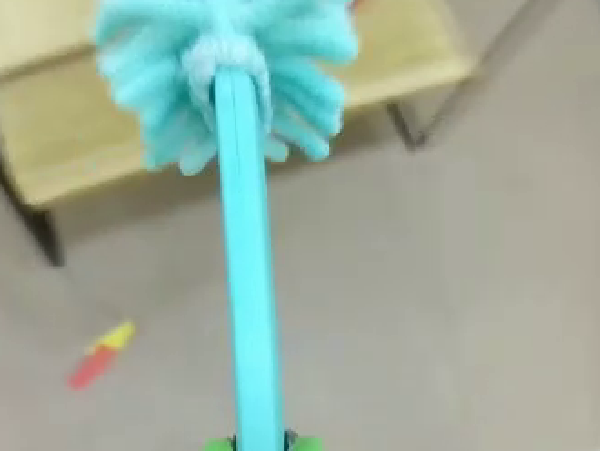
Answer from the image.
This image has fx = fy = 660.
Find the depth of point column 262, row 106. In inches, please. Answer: Approx. 6.1 inches.
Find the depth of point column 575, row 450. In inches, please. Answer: Approx. 26.0 inches.
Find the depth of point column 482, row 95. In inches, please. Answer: Approx. 30.3 inches.
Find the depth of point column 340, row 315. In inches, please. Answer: Approx. 25.7 inches.
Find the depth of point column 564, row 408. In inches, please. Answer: Approx. 26.4 inches.
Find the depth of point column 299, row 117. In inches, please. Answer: Approx. 6.7 inches.
